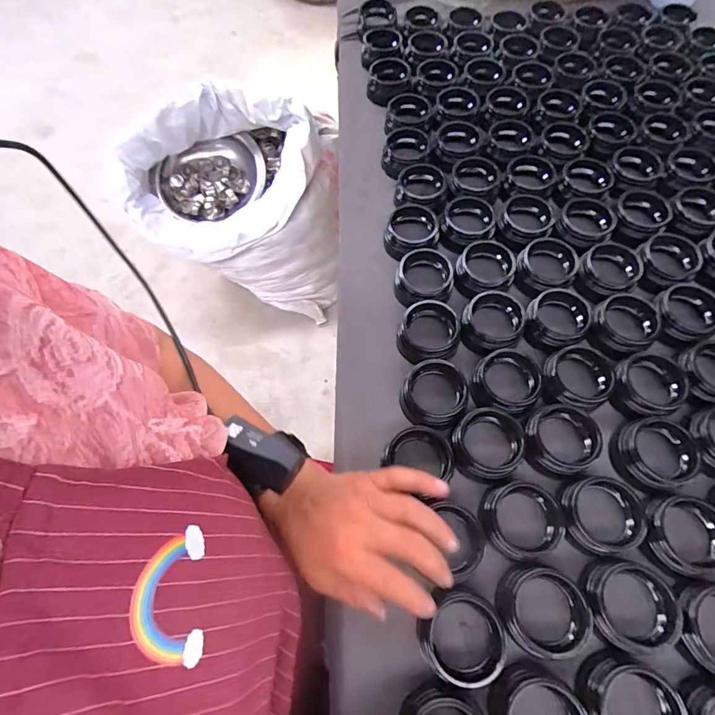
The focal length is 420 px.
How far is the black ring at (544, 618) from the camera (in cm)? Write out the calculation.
Edge pixels: (498, 612), (591, 612)
Actual size ≈ 7.4 cm
Size in the image = 591 - 498 = 93 px
Depth = focal length * actual size / size in the image = 420 * 7.4 / 93 = 33.4 cm
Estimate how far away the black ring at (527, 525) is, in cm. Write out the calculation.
Edge pixels: (479, 518), (563, 519)
Actual size ≈ 7.2 cm
Size in the image = sqrt((563 - 479)^2 + (519 - 518)^2) = 84 px
Depth = focal length * actual size / size in the image = 420 * 7.2 / 84 = 36.0 cm
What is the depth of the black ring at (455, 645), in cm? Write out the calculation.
Edge pixels: (461, 589), (461, 689)
Actual size ≈ 7.8 cm
Size in the image = 689 - 589 = 100 px
Depth = focal length * actual size / size in the image = 420 * 7.8 / 100 = 32.8 cm
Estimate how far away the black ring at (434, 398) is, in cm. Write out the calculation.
Edge pixels: (435, 359), (436, 429)
Actual size ≈ 6.9 cm
Size in the image = sqrt((436 - 435)^2 + (429 - 359)^2) = 70 px
Depth = focal length * actual size / size in the image = 420 * 6.9 / 70 = 41.4 cm
